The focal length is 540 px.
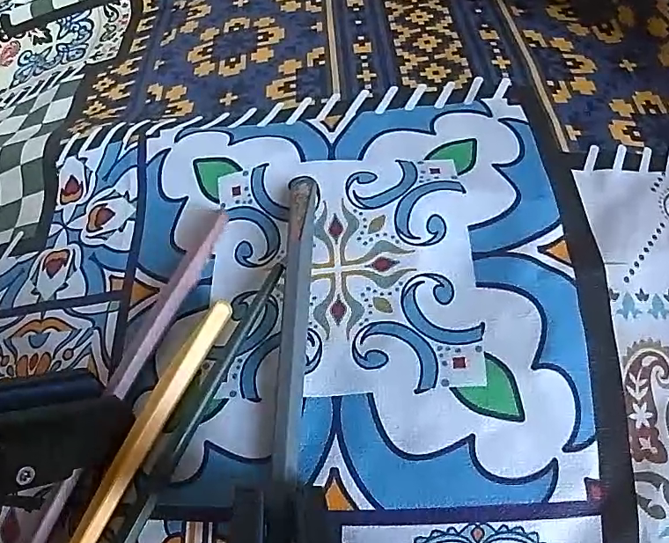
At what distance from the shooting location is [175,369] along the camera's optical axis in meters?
0.134

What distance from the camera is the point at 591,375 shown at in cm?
12.2

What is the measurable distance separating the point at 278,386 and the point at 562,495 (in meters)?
0.073

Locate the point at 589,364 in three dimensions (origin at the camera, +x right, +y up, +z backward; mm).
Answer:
(64, -20, -124)

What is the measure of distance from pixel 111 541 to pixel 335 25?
0.662 ft

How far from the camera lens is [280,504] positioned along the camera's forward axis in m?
0.113

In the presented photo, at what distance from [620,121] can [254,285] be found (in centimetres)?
13.3

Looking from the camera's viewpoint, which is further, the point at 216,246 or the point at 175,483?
the point at 216,246

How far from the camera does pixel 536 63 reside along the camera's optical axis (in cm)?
18.0

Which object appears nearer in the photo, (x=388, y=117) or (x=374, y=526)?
(x=374, y=526)

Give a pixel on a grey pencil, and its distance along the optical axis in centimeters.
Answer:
(296,320), 13.8 centimeters

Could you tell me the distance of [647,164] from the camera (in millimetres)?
152

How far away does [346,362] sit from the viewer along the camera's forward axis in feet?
0.441

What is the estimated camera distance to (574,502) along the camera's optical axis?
0.108 m

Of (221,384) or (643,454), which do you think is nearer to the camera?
(643,454)

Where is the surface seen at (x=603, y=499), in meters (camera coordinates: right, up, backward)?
(0.064, -0.049, -0.107)

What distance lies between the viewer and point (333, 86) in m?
0.189

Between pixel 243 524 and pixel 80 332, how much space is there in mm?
94
